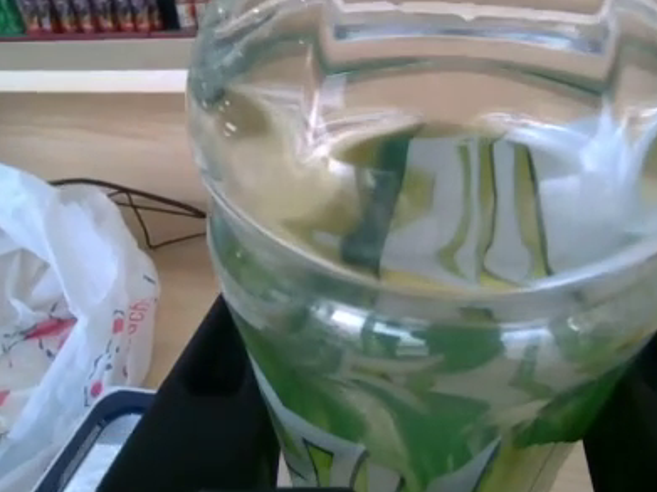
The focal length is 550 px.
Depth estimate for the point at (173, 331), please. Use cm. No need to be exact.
Roughly 45 centimetres
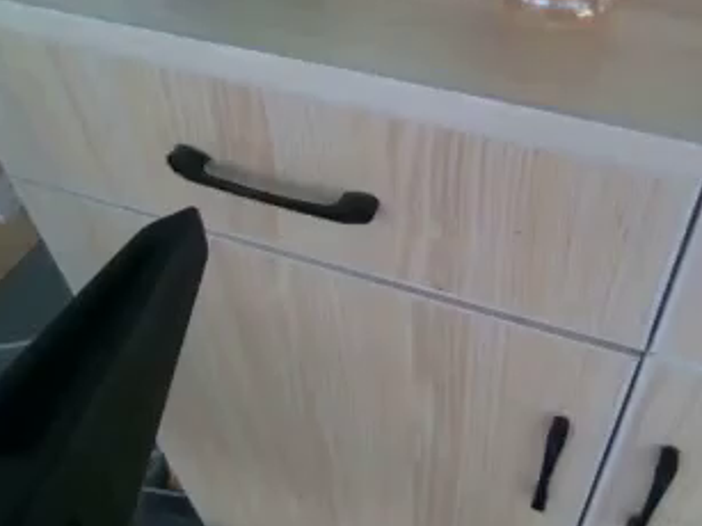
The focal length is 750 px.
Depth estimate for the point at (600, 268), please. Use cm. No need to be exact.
Roughly 35 centimetres
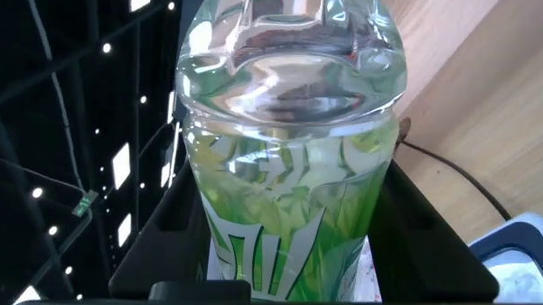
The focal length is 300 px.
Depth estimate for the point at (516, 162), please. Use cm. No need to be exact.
Roughly 28 centimetres
